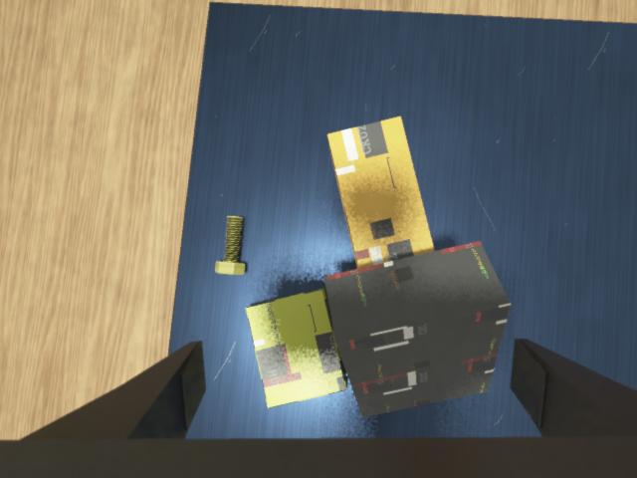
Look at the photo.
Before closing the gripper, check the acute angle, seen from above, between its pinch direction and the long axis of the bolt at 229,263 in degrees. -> 85°
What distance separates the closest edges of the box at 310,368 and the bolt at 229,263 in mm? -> 23 mm
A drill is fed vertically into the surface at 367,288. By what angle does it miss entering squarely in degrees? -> 35°
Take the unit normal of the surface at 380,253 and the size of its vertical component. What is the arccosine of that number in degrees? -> 0°
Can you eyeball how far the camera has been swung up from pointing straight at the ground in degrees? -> 6°
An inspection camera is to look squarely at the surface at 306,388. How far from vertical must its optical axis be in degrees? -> 0°
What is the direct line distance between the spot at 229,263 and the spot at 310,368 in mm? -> 92 mm
